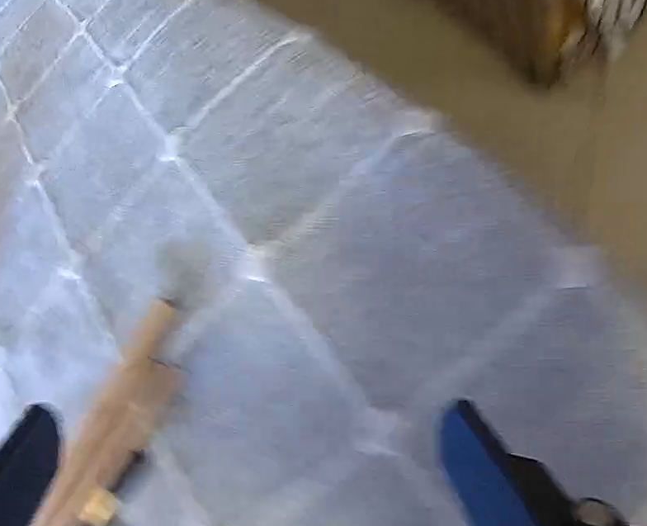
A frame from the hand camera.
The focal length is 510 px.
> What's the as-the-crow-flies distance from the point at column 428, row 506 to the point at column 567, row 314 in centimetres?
6.8 cm
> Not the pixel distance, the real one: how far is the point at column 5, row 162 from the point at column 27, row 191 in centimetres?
4.1 cm
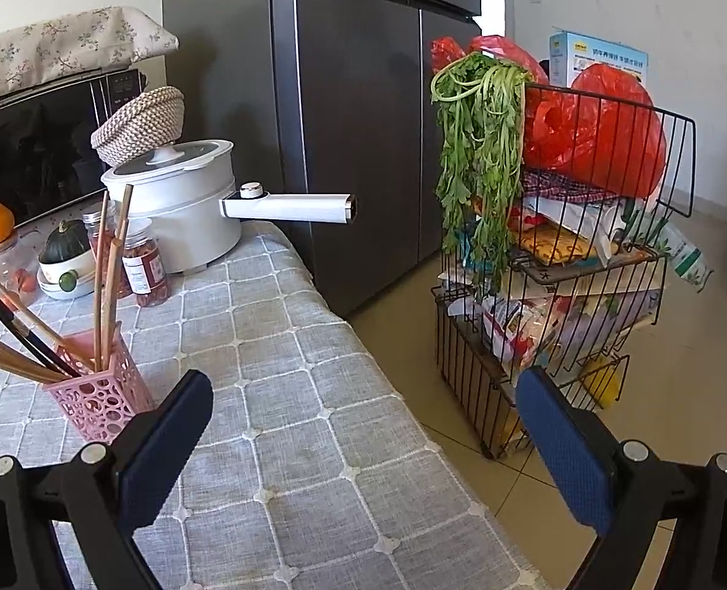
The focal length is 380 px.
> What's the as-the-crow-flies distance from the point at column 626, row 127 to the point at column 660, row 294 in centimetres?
29.5 cm
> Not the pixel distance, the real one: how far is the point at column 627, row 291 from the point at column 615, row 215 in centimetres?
14.8 cm
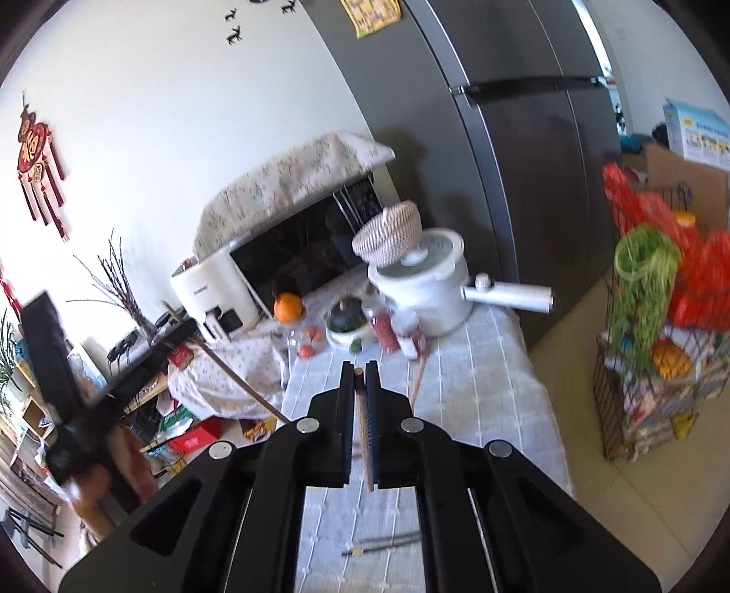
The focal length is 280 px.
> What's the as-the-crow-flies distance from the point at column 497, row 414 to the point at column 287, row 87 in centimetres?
120.6 cm
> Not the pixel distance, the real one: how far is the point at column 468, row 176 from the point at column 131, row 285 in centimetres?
132.9 cm
